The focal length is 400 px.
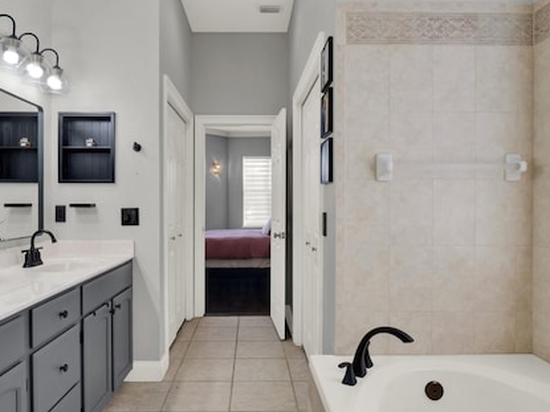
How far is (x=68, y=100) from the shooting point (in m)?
2.62

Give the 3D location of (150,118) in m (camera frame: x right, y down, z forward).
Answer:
(-0.84, -0.59, 2.65)

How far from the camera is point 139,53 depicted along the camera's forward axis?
263 centimetres

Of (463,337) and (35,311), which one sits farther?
(463,337)

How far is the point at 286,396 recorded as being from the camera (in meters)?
2.50

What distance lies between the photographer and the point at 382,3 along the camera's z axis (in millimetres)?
1882

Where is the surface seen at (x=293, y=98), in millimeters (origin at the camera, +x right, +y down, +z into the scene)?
(142, -874, 3293)

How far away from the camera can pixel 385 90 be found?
74.4 inches

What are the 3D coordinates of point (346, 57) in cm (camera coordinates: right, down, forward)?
(33, -69, 188)

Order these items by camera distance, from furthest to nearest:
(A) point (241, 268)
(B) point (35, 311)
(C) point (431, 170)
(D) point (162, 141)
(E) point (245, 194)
(E) point (245, 194), (A) point (241, 268), (D) point (162, 141), (C) point (431, 170), (B) point (35, 311)

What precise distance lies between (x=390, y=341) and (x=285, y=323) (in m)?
1.91

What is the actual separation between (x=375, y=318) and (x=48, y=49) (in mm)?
2445

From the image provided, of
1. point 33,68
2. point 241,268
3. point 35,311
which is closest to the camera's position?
point 35,311

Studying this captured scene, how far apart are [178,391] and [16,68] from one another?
2149 mm

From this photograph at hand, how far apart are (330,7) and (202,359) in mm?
2509

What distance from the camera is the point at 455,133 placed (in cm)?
191

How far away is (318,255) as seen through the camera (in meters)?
2.42

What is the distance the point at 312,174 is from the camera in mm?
2701

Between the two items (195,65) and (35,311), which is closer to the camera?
(35,311)

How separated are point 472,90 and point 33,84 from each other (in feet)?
8.09

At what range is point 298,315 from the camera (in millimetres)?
3236

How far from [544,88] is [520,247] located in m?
0.72

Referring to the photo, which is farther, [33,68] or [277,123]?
[277,123]
